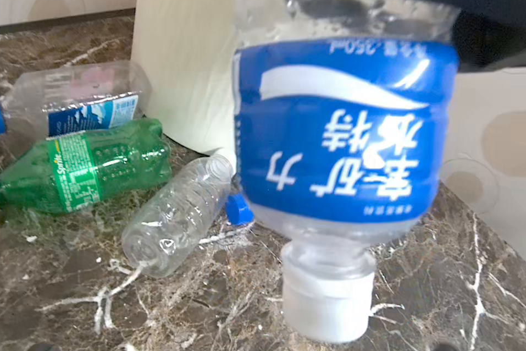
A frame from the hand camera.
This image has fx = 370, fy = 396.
Q: Looking at the picture, what's the actual width of the blue label at (x=340, y=105)? Roughly is fine.
A: Approximately 59 millimetres
Q: Which of the green Sprite bottle and the blue label at (x=340, y=105) is at the greater distance from the camera?
A: The green Sprite bottle
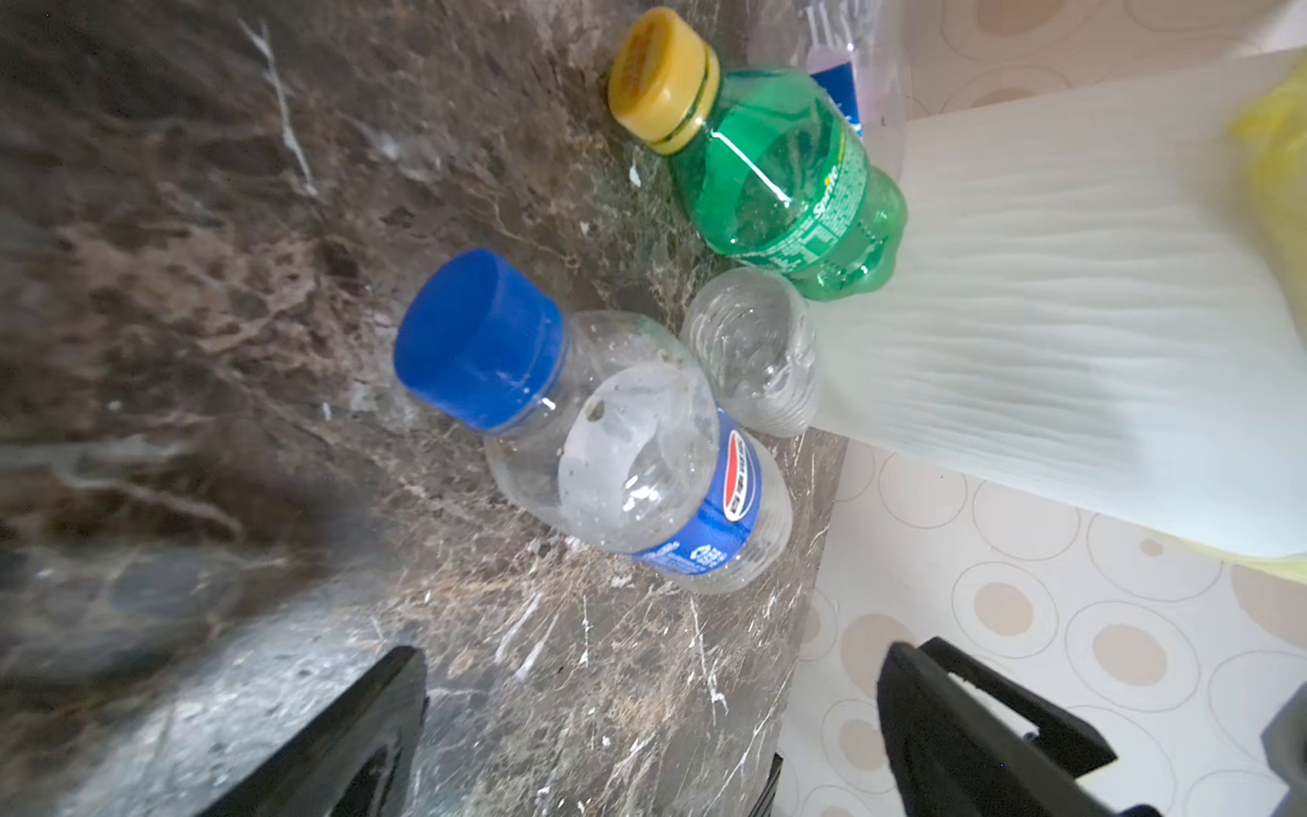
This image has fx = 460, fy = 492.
Q: Looking at the picture, what's the actual width of the yellow cap at (x=664, y=80)? Roughly is fine.
A: Approximately 32 millimetres
Q: Which of the yellow cap at (x=664, y=80) and the green Sprite bottle is at the greater distance from the camera?
A: The green Sprite bottle
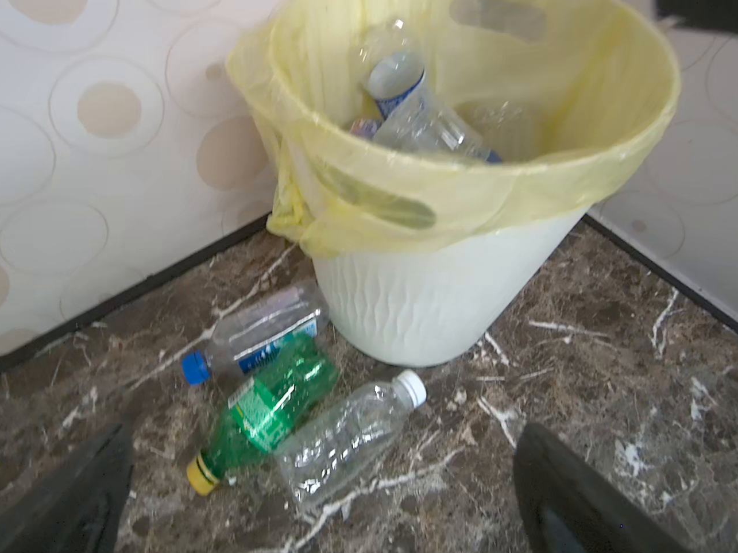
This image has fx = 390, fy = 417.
Q: Looking at the picture, what's the actual width of the green bottle at (x=267, y=405)? Roughly is fine.
A: Approximately 60 millimetres
